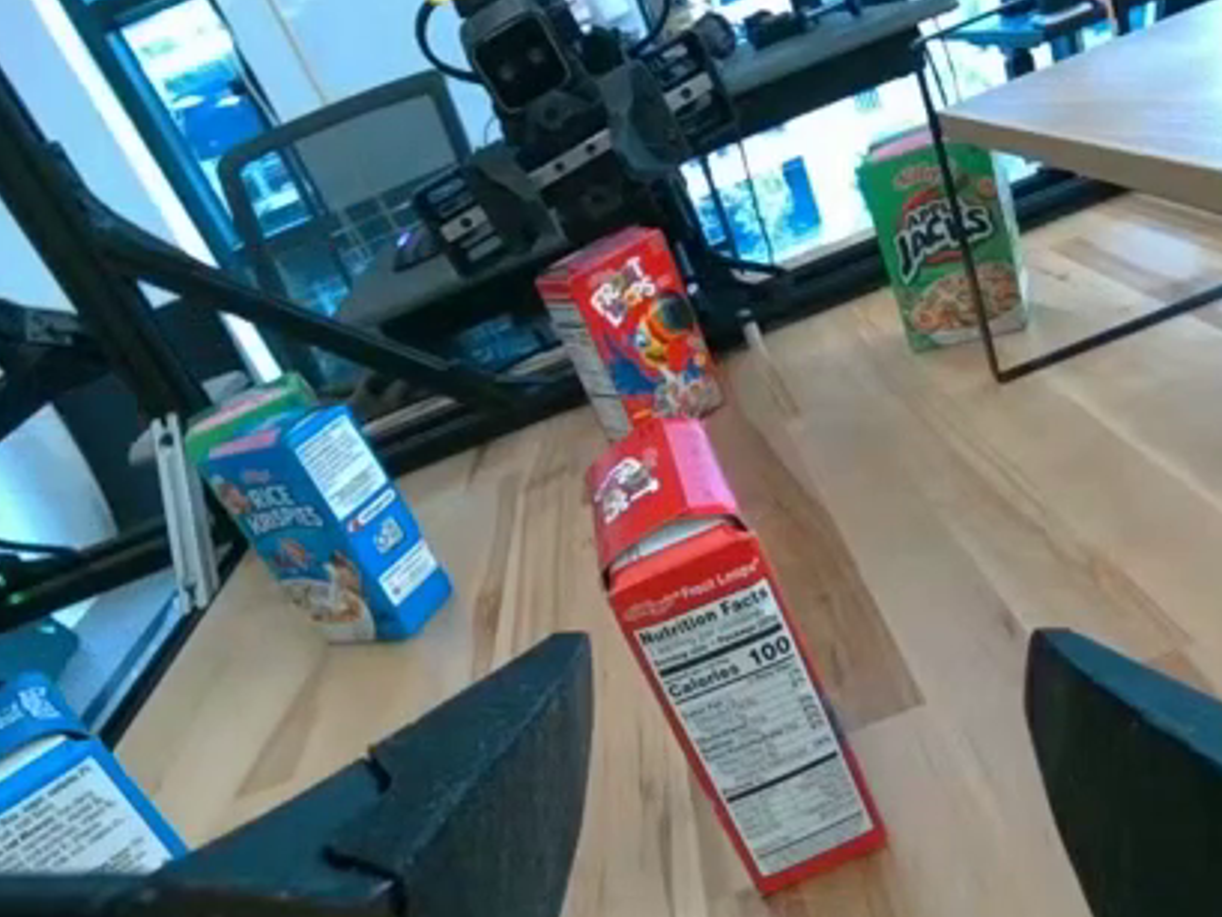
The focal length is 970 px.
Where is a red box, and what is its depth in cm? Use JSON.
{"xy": [622, 312], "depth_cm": 58.8}
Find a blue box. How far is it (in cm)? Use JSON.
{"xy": [31, 796], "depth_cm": 25.1}
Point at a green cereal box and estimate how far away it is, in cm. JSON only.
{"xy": [900, 177], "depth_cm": 54.8}
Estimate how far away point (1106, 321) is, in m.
0.554
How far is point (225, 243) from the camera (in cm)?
341.7
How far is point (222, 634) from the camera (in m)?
0.606
